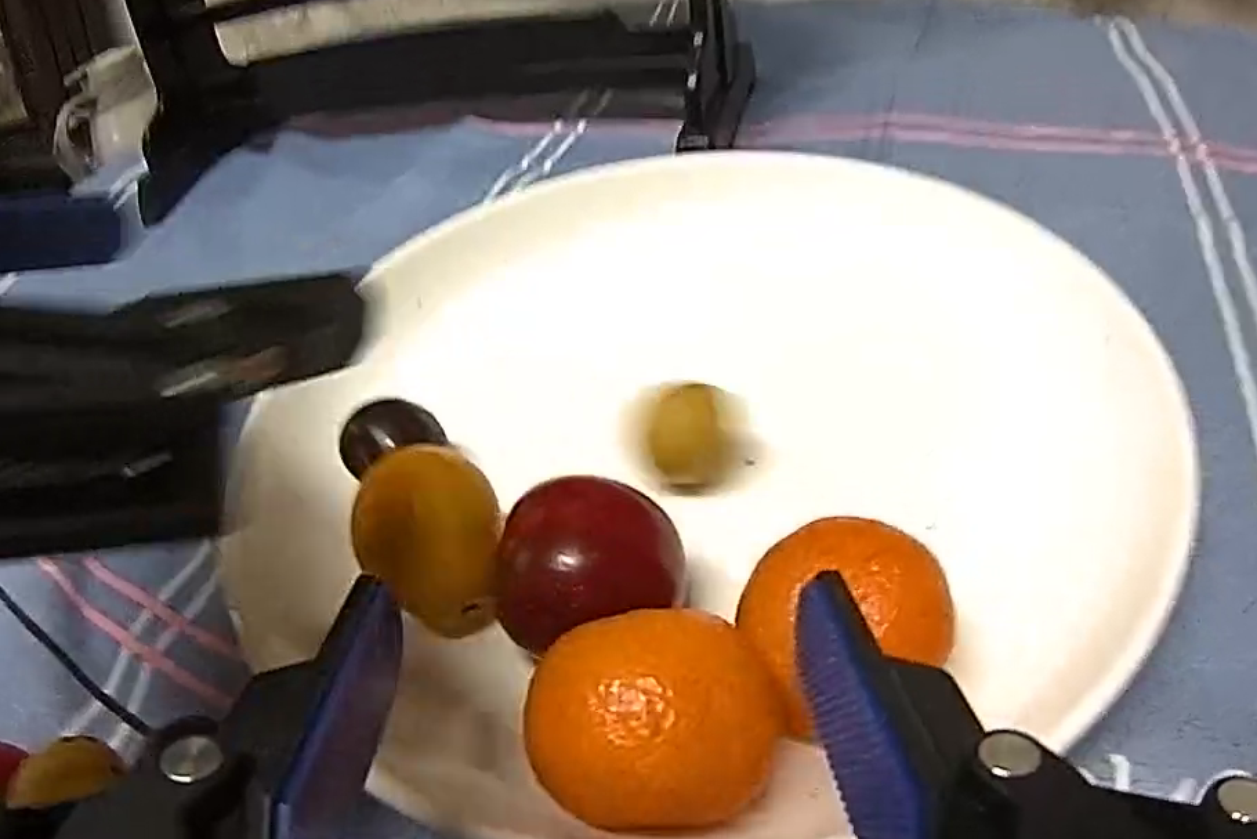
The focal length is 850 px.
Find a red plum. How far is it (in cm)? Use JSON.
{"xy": [590, 560], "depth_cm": 16.6}
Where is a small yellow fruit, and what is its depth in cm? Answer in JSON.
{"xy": [689, 431], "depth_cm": 21.2}
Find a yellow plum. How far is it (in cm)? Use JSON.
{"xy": [427, 535], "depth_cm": 18.5}
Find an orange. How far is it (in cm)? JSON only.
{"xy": [652, 719], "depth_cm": 13.0}
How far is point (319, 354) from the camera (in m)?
0.14
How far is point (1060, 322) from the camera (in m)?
0.22
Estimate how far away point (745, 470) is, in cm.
22.7
